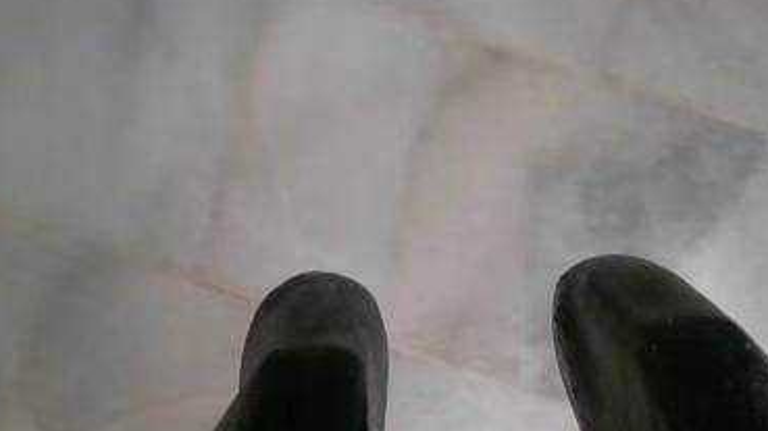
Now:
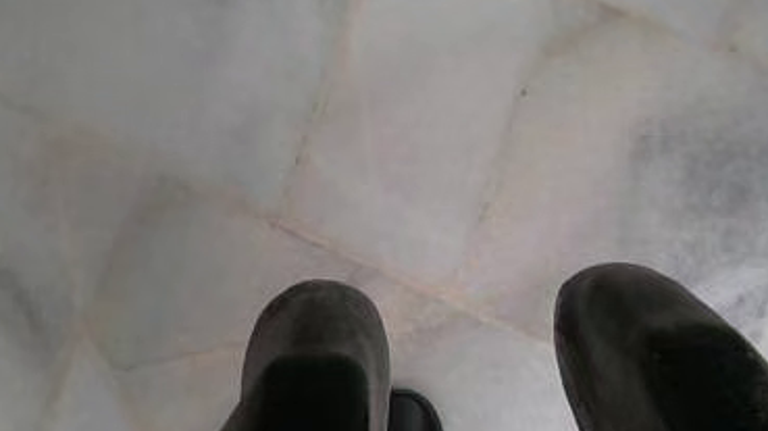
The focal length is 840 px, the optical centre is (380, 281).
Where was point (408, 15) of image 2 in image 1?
[310, 71]
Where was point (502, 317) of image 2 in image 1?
[425, 350]
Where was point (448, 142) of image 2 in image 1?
[358, 188]
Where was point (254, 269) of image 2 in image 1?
[182, 326]
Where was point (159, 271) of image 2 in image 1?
[87, 337]
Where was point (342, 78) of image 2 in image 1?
[251, 135]
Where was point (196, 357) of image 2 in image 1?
[131, 418]
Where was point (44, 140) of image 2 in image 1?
out of view
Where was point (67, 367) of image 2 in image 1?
out of view
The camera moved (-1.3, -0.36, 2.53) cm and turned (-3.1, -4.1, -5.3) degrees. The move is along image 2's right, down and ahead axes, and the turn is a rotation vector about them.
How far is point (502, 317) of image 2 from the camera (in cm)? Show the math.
Match in image 1: (425, 350)
Lens distortion: small
Without the rotation = (425, 350) rotated by (3.1, 4.1, 5.3) degrees = (481, 311)
Disparity in x = 481 - 502 = -21 px
Pixels from centre = 481 - 380 = 101 px
Depth = (focal length * move right - pixels from centre * move ahead) / disparity = (840 * (-1.3) - 101 * 2.53) / (-21) = (-1092 - 255.53) / (-21) = -1347.53 / (-21) = 64.2 cm
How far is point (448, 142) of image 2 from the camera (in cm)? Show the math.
Match in image 1: (358, 188)
Lens distortion: small
Without the rotation = (358, 188) rotated by (3.1, 4.1, 5.3) degrees = (429, 143)
Disparity in x = 429 - 448 = -19 px
Pixels from centre = 429 - 380 = 49 px
Depth = (focal length * move right - pixels from centre * move ahead) / disparity = (840 * (-1.3) - 49 * 2.53) / (-19) = (-1092 - 123.97) / (-19) = -1215.97 / (-19) = 64.0 cm
